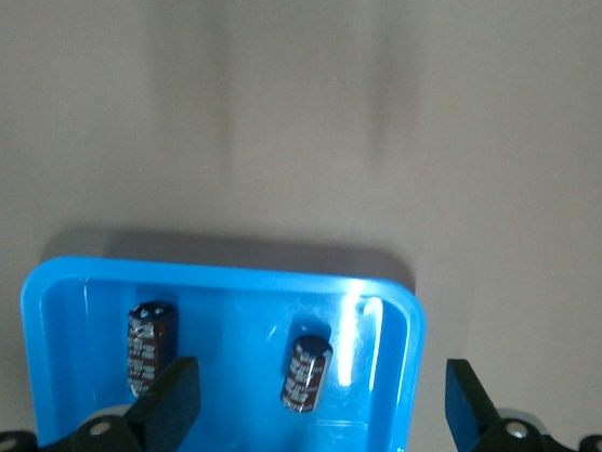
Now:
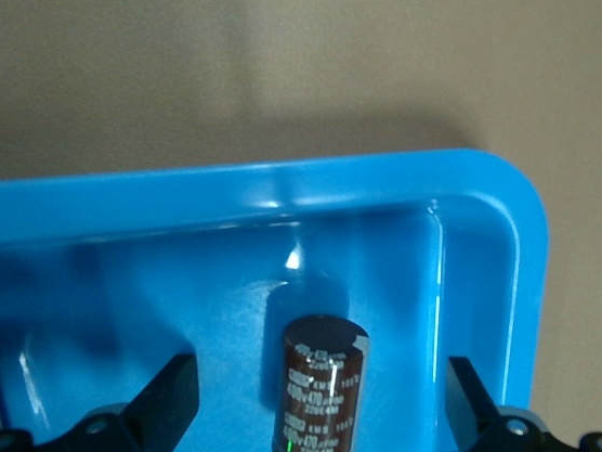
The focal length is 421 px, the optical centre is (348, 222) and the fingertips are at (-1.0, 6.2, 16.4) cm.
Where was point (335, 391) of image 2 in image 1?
[310, 372]
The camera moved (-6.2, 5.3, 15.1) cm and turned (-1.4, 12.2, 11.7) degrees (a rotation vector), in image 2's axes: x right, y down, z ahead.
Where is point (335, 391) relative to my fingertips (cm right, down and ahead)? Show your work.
Match in image 1: (310, 372)
Lens distortion: small
With the camera's turn undone = (310, 372) rotated by (1.4, -12.2, -11.7) degrees = (250, 380)
Parallax in x = 250 − 335 = -85 px
Pixels from centre = 250 − 348 = -98 px
Depth = (focal length × move right − pixels from centre × move ahead) ÷ parallax = (421 × (-6.2) − (-98) × 15.1) ÷ (-85) = (-2610.2 − (-1479.8)) ÷ (-85) = -1130.4 ÷ (-85) = 13.3 cm
Right of the camera = (x − centre x) × depth ÷ focal length = (335 − 348) × 13.3 ÷ 421 = -0.4 cm
Down from the camera = (y − centre y) × depth ÷ focal length = (391 − 222) × 13.3 ÷ 421 = 5.3 cm
Offset = (right, down, depth) − fingertips = (-0.4, 5.3, 13.3) − (-1.0, 6.2, 16.4) = (0.6, -0.9, -3.1) cm
Between the fingers? maybe
